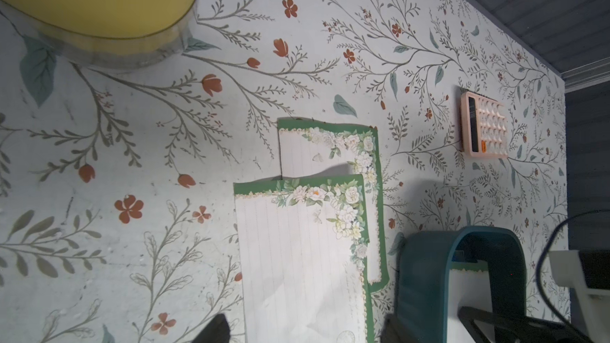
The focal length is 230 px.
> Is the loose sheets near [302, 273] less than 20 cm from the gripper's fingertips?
yes
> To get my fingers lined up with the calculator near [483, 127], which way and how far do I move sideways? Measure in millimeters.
267 mm to the right
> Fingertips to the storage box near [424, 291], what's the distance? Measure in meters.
0.18 m
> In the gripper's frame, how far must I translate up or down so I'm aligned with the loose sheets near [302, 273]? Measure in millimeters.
69 mm down
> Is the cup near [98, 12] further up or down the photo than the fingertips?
up
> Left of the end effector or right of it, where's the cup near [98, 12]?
left
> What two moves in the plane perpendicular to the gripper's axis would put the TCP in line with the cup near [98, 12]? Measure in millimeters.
91 mm to the left and 109 mm up
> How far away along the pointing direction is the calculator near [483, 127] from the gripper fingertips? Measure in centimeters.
29 cm
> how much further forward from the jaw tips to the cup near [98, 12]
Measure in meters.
0.06 m
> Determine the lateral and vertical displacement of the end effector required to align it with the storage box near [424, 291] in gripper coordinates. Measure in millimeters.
118 mm to the right and 95 mm down
